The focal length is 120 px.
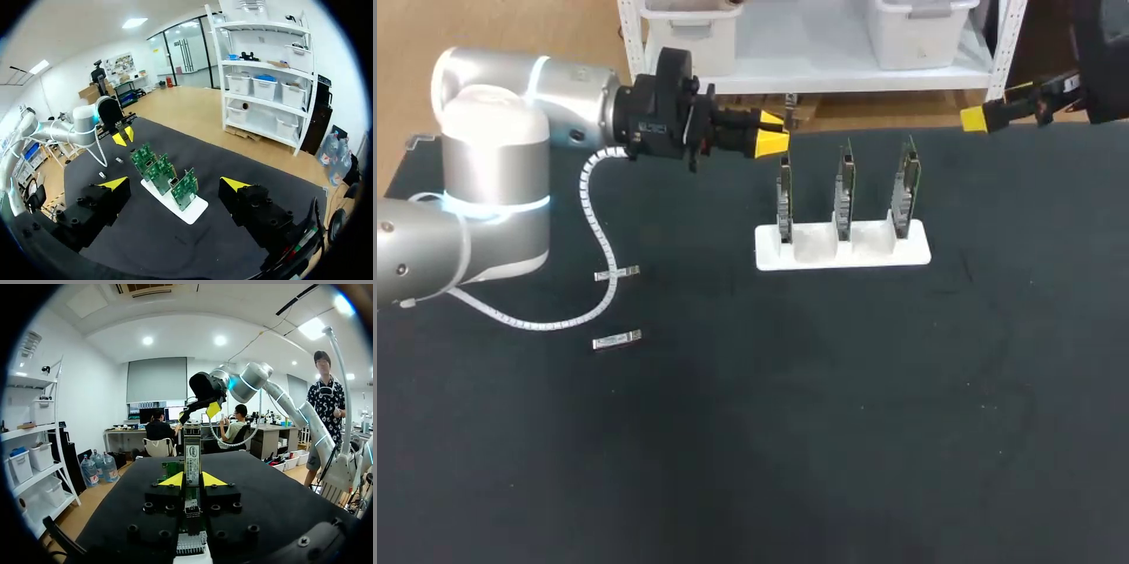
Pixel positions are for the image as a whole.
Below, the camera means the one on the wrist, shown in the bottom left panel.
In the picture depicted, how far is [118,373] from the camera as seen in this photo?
2.768m

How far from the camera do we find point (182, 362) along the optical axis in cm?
299.6

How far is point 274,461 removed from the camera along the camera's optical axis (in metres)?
1.608

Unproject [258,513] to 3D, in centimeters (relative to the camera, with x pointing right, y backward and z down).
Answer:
(17.4, -22.5, 22.7)

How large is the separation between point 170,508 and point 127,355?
11.266ft

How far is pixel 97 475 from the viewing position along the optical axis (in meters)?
1.390

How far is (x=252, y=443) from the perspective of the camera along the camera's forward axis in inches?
80.72

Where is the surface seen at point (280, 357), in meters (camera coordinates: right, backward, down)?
(2.353, -2.250, -1.836)

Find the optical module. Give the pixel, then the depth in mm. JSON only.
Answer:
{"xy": [193, 449], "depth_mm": 118}

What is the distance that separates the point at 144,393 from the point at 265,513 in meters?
3.420

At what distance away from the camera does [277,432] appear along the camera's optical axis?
1.785m

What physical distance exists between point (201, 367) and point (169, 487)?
11.134 ft

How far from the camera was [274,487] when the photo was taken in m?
0.321

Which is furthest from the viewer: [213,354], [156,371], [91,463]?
[156,371]

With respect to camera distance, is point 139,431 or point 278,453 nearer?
point 278,453

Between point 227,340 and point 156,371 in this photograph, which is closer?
point 227,340

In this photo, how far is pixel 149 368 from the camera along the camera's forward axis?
298.2 centimetres

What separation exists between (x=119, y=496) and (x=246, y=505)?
39.5 centimetres
